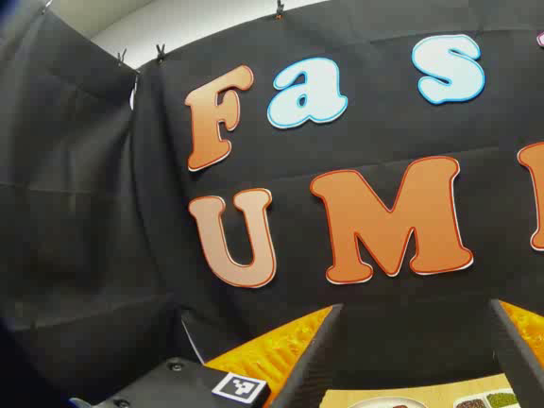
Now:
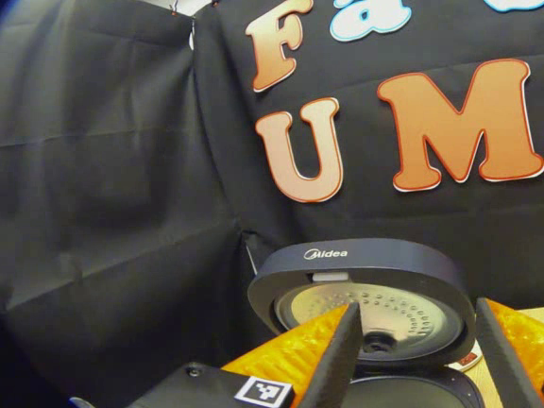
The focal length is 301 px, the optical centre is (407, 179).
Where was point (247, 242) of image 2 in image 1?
[183, 316]
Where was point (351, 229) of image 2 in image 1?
[286, 312]
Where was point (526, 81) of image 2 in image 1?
[455, 178]
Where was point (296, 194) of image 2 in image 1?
[229, 278]
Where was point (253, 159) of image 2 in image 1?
[186, 238]
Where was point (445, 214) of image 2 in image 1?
[377, 302]
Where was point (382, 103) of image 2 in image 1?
[314, 199]
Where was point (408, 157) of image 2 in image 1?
[340, 252]
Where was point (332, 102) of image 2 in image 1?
[265, 193]
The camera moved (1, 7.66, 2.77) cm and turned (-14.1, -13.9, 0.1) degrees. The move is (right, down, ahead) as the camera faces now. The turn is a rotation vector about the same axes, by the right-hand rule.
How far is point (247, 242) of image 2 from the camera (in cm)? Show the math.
Same point in image 1: (183, 316)
Lens distortion: too large to triangulate
Depth ≈ 96.1 cm
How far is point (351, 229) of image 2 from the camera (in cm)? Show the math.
Same point in image 1: (286, 312)
Lens distortion: too large to triangulate
Depth ≈ 82.4 cm
